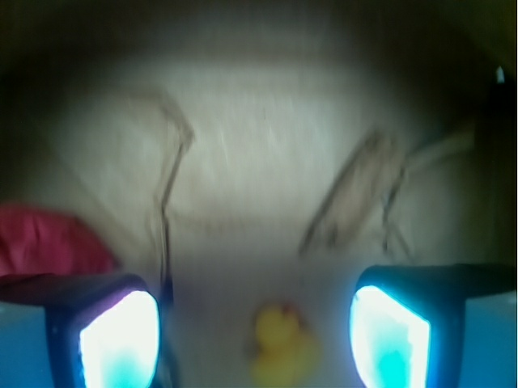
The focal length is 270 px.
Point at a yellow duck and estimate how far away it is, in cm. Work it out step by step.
Pixel: (288, 357)
Endpoints: (257, 345), (319, 345)
Apparent span = 319 - 257 = 62 px
Actual span ≈ 3.0 cm
Distance = focal length × actual span / apparent span = 270 × 3.0 / 62 = 13.1 cm
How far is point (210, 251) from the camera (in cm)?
12.4
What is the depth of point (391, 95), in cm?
12.0
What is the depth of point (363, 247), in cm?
12.5
